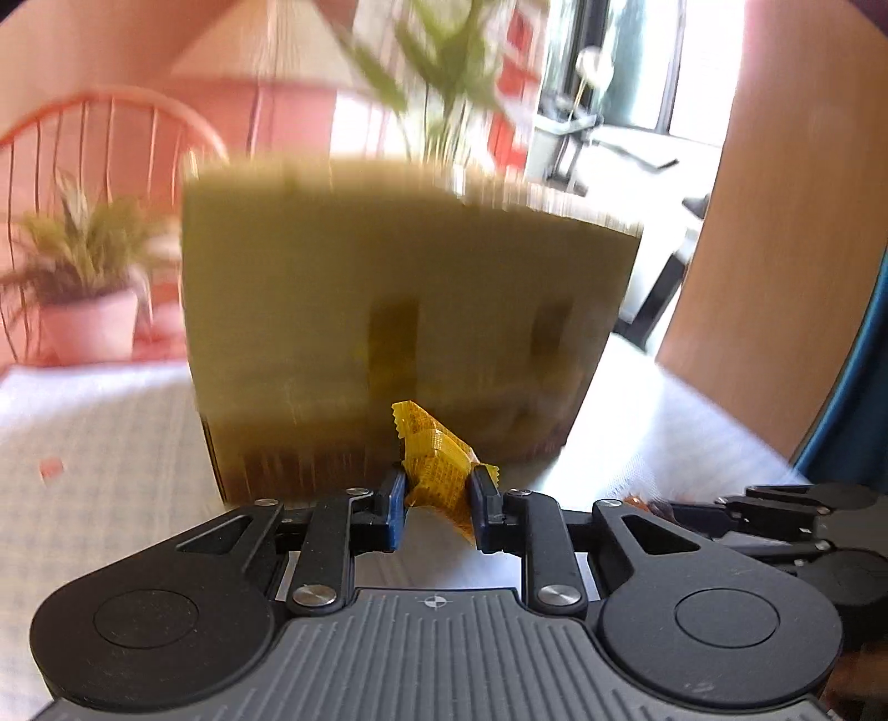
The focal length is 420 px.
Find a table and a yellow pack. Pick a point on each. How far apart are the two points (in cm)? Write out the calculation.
Table: at (100, 444), depth ≈ 26.3 cm
Yellow pack: at (439, 466), depth ≈ 13.1 cm
Difference across the image ≈ 28.5 cm
Depth difference = 26.3 - 13.1 = 13.2 cm
Distance = sqrt(difference across the image^2 + depth difference^2) = sqrt(28.5^2 + 13.2^2) = 31.4 cm
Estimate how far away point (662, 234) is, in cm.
118.9
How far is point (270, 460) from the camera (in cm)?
23.6
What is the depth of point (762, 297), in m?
0.44
